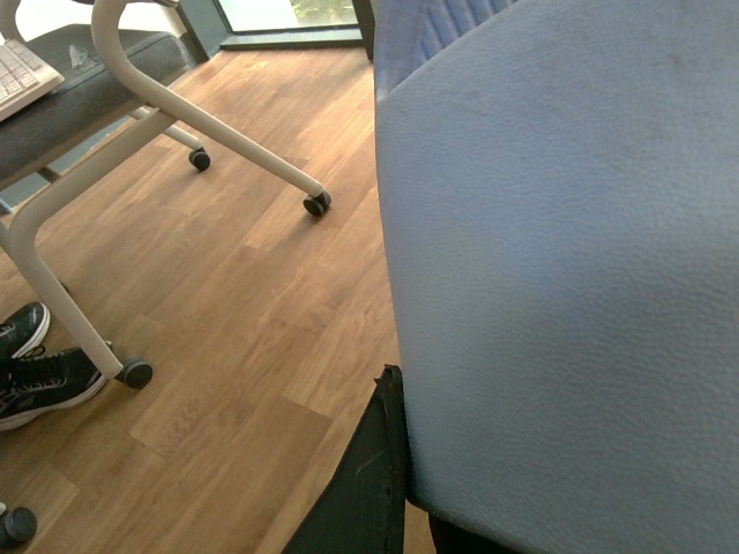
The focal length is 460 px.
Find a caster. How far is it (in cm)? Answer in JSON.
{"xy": [136, 372], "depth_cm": 80.5}
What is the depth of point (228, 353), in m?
0.81
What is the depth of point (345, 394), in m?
0.69
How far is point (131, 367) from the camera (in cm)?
80.0
